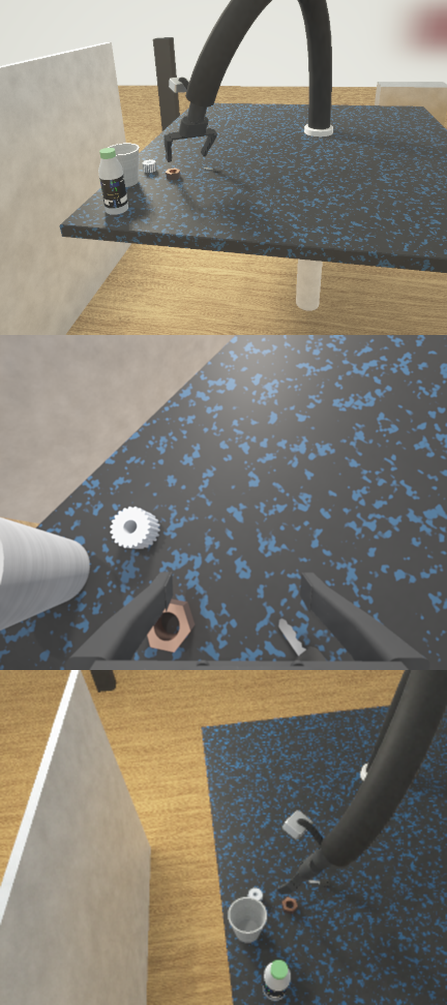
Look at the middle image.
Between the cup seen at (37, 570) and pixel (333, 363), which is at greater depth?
pixel (333, 363)
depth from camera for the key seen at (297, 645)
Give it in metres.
around 0.174 m
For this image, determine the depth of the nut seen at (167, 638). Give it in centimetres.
around 17.5 cm
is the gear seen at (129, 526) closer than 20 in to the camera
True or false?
true
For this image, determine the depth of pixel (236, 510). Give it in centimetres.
around 20.6 cm
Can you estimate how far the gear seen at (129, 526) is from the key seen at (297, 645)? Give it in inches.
around 6.6 in
